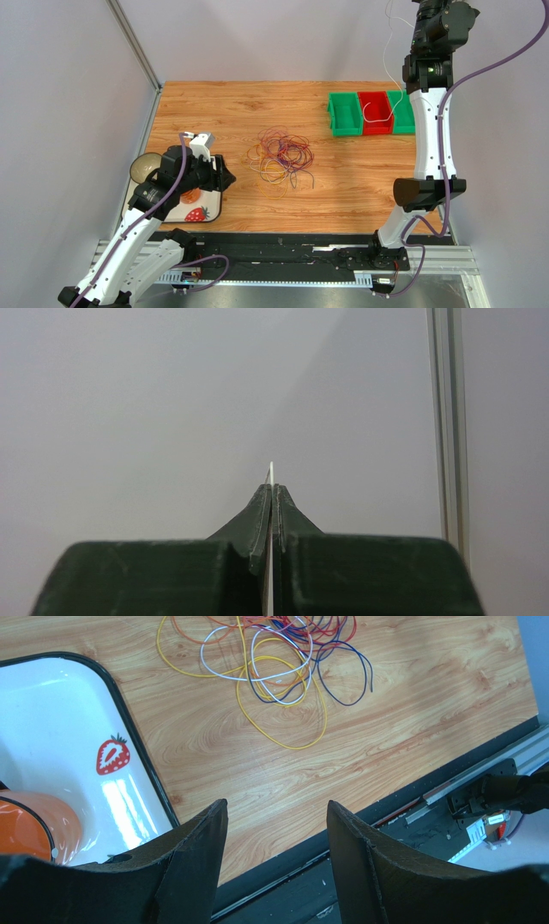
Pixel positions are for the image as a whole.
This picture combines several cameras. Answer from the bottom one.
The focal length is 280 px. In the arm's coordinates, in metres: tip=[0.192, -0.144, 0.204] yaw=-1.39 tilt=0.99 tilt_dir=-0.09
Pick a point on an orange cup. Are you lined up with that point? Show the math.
Orange cup: at (32, 827)
Spot straight below the gripper: (215, 797)
Gap right in the image ≈ -0.143 m
Gap up in the image ≈ -0.019 m
Image right, in the arm's axes = (cos(yaw), sin(yaw)) = (cos(-1.39), sin(-1.39)) = (0.180, -0.984)
Image up, in the arm's axes = (-sin(yaw), cos(yaw)) = (0.984, 0.180)
Move = gap right * image right + gap up * image up = -0.143 * (0.180, -0.984) + (-0.019) * (0.984, 0.180) = (-0.044, 0.137) m
Goal = tip + move = (0.192, -0.144) + (-0.044, 0.137) = (0.148, -0.007) m
Distance to move = sqrt((-0.044)^2 + 0.137^2) = 0.144 m
Lined up (within 0.02 m)? 0.144 >= 0.02, so no
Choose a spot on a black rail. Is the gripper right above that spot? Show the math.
Black rail: at (375, 814)
Spot straight below the gripper: (215, 797)
Gap right in the image ≈ 0.245 m
Gap up in the image ≈ -0.026 m
Image right, in the arm's axes = (cos(yaw), sin(yaw)) = (cos(-1.39), sin(-1.39)) = (0.180, -0.984)
Image up, in the arm's axes = (-sin(yaw), cos(yaw)) = (0.984, 0.180)
Move = gap right * image right + gap up * image up = 0.245 * (0.180, -0.984) + (-0.026) * (0.984, 0.180) = (0.019, -0.246) m
Goal = tip + move = (0.192, -0.144) + (0.019, -0.246) = (0.211, -0.390) m
Distance to move = sqrt(0.019^2 + (-0.246)^2) = 0.247 m
Lined up (within 0.02 m)? 0.247 >= 0.02, so no
